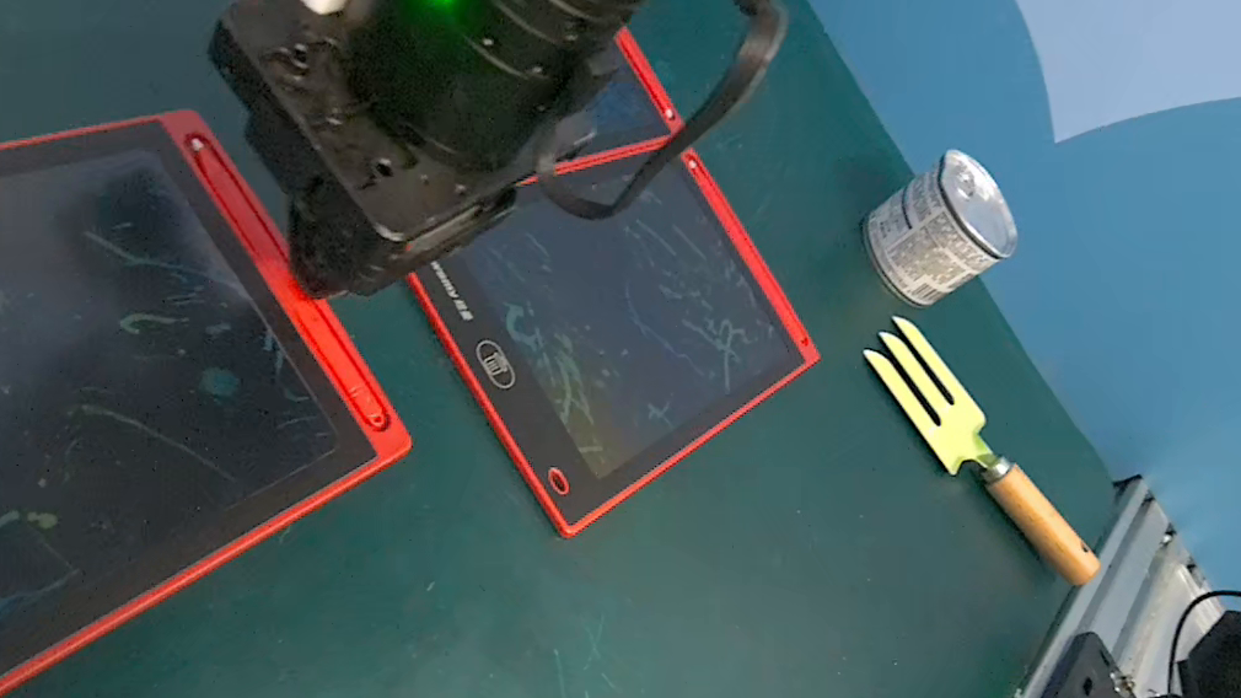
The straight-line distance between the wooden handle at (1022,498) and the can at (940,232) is 0.158 meters.
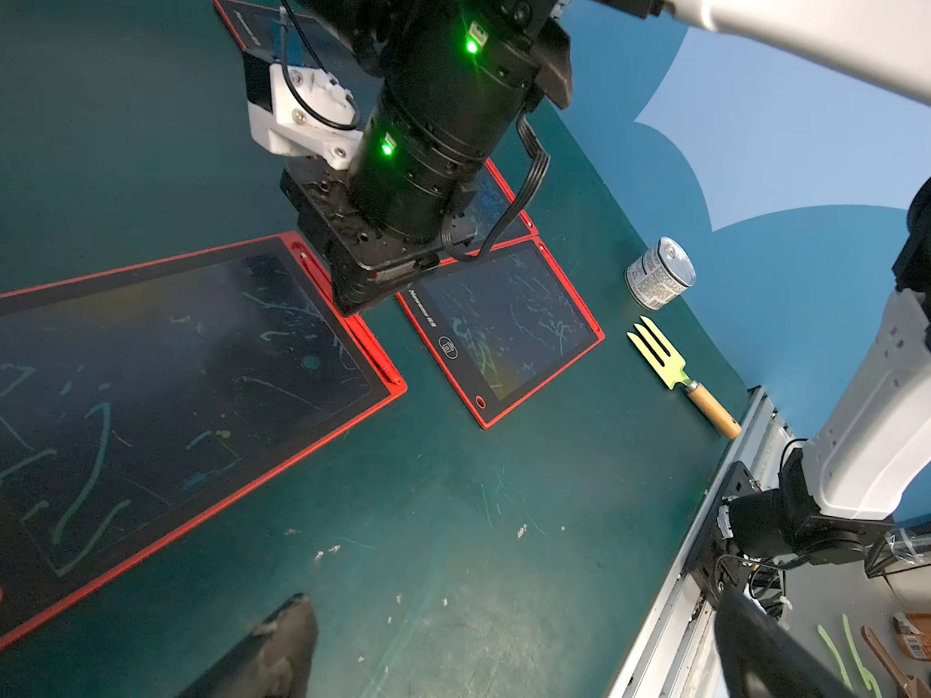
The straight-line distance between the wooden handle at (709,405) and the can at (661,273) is 0.169 meters.
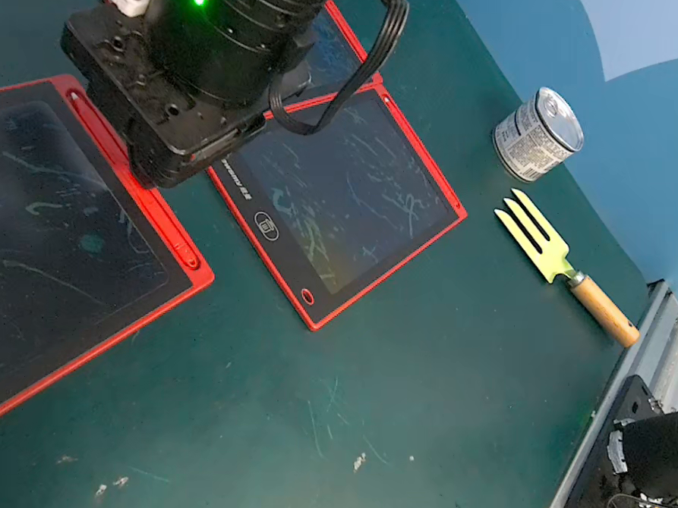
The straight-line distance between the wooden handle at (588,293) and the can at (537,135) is 0.156 meters.
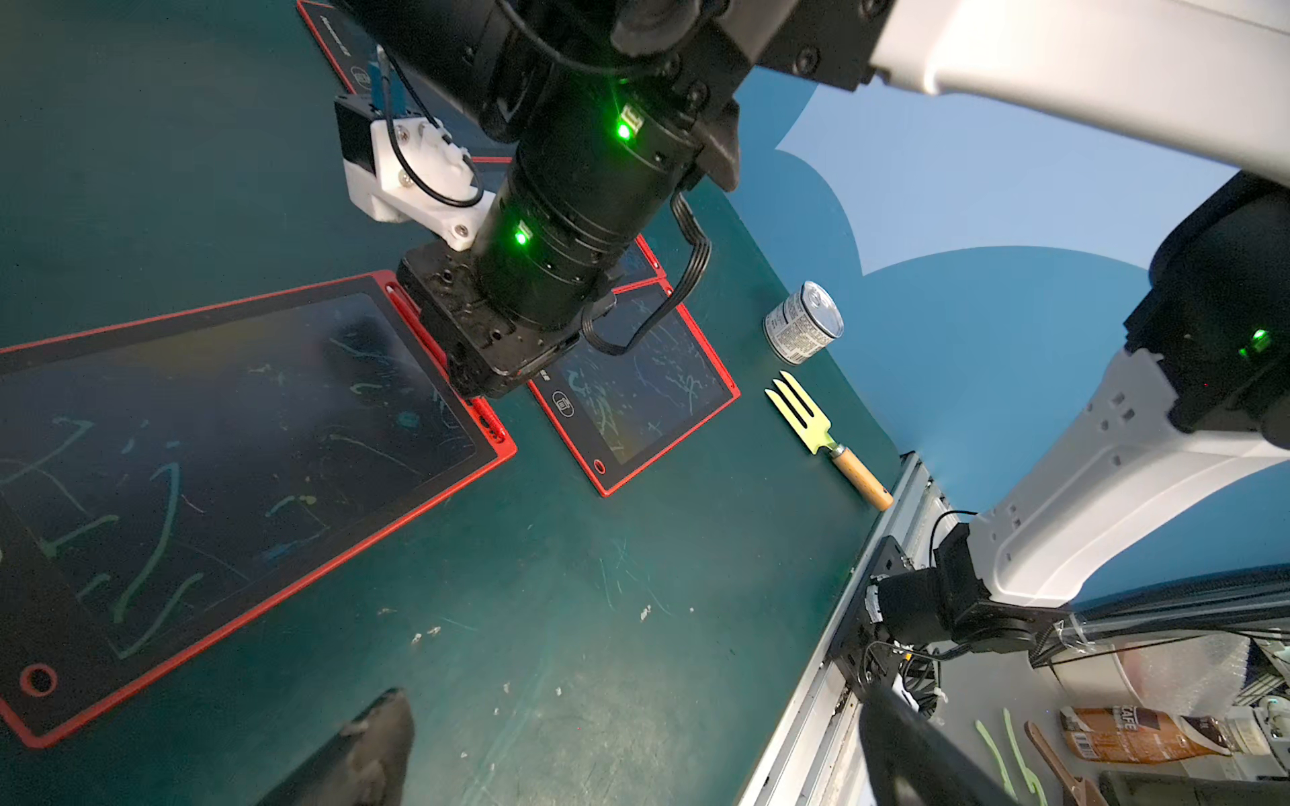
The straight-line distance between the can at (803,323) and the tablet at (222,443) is 0.503 meters.
